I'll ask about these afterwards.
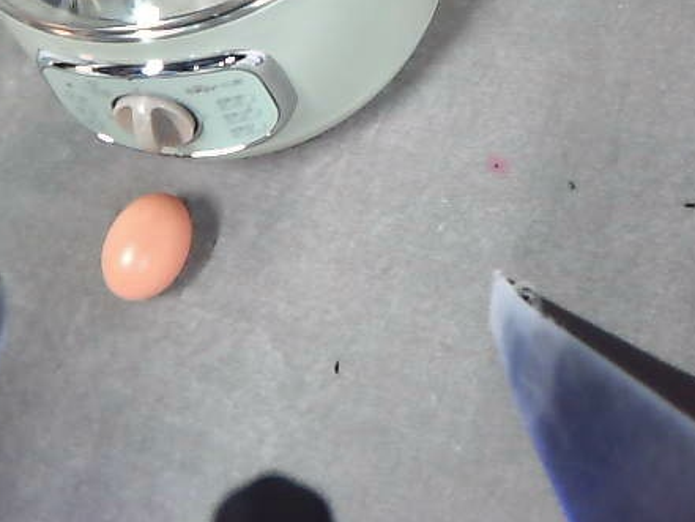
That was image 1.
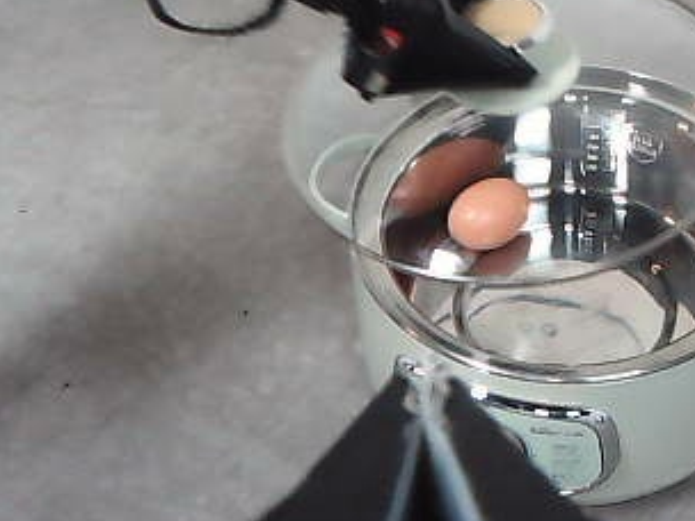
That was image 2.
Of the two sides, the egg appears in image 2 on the right.
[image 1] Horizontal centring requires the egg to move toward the right.
